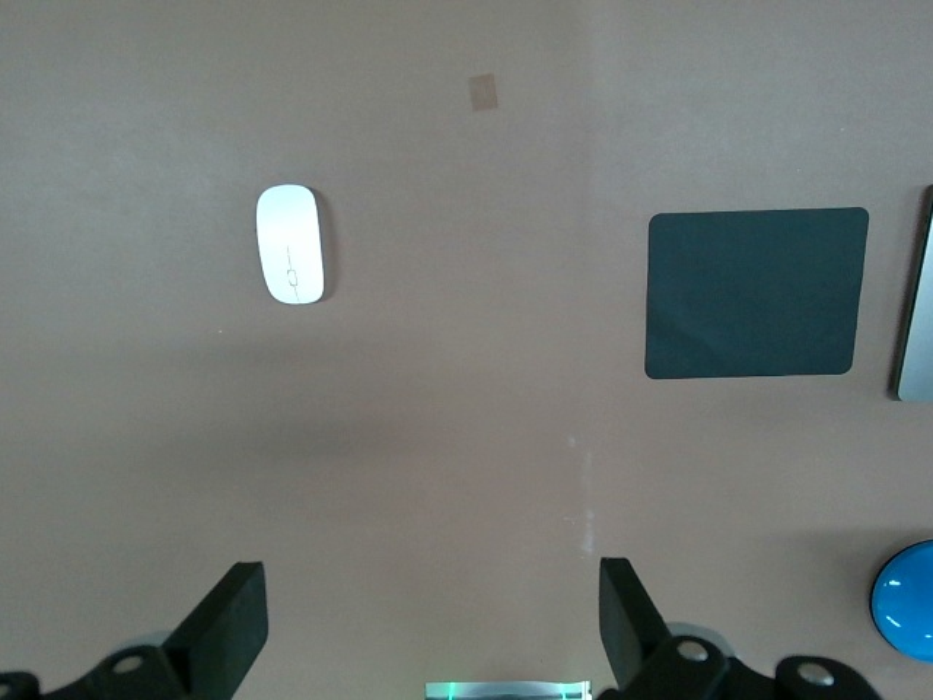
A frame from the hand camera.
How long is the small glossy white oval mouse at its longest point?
0.114 m
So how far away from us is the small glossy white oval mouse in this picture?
0.535 m
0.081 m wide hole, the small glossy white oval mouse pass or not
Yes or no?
yes
